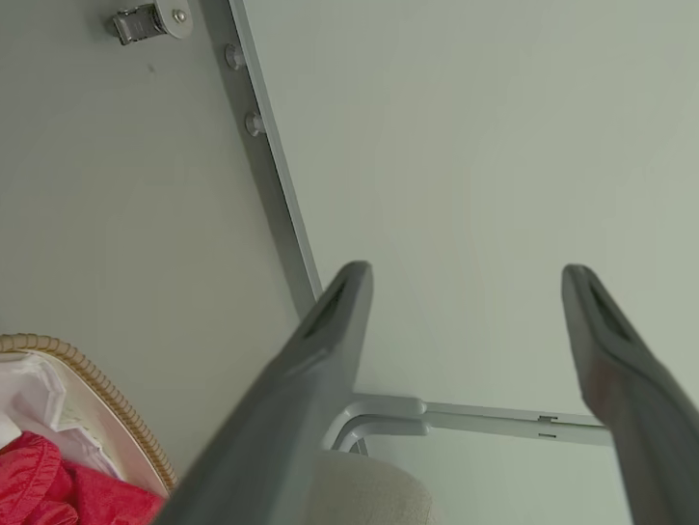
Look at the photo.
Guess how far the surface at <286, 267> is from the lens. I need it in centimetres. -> 85.1 centimetres
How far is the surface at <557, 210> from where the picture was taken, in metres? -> 0.585 metres
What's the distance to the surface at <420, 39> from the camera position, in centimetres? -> 53.3 centimetres
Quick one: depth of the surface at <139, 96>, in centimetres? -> 56.6 centimetres
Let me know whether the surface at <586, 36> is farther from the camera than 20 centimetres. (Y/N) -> Y
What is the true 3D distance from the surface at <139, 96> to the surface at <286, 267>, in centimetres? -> 36.4 centimetres
